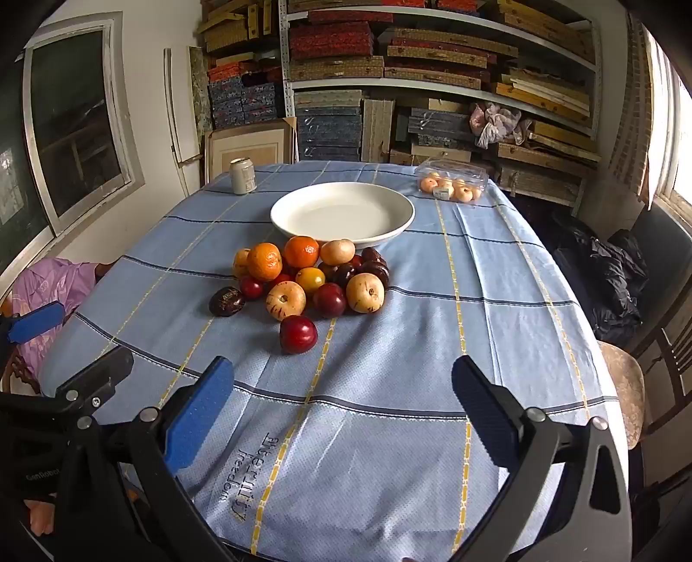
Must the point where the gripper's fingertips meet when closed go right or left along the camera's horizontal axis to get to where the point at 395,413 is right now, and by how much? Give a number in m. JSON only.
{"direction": "right", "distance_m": 0.048}

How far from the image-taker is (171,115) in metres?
1.125

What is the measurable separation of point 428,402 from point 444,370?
4.2 centimetres

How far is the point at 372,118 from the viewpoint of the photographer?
129.8 centimetres

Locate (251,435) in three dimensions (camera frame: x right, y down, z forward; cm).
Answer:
(-8.1, 13.5, 20.2)

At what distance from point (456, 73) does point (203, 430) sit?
5.380 feet

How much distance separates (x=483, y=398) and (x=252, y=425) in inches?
8.18

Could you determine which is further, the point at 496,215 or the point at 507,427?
the point at 496,215

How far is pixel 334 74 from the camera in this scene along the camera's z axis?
111.5 centimetres

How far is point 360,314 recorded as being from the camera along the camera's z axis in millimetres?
318

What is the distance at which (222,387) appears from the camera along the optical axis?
0.093 m

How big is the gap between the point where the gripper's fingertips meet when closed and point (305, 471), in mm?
131

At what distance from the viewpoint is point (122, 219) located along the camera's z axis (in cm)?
102.8

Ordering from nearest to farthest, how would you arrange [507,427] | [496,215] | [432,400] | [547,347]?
1. [507,427]
2. [432,400]
3. [547,347]
4. [496,215]

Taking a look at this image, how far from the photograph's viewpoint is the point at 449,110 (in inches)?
46.72

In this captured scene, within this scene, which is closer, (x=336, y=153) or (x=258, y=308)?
(x=258, y=308)

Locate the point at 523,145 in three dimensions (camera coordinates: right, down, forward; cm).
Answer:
(98.9, -76.0, 104.5)

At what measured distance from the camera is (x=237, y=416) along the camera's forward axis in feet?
0.710

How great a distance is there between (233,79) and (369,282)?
71.30 inches

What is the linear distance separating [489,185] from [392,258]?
49.5 cm

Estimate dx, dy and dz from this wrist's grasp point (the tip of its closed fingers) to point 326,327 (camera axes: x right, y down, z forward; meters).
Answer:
(-0.019, 0.013, 0.175)

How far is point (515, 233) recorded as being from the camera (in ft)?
1.484

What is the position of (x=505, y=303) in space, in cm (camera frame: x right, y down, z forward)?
(22.6, 2.6, 31.7)

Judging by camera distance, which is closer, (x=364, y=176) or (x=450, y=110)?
(x=364, y=176)

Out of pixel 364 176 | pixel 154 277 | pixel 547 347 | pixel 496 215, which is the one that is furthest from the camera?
pixel 364 176

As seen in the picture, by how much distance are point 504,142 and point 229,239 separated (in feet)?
4.625

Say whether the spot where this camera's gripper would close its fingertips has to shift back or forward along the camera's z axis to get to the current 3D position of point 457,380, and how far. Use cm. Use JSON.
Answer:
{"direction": "back", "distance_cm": 3.1}
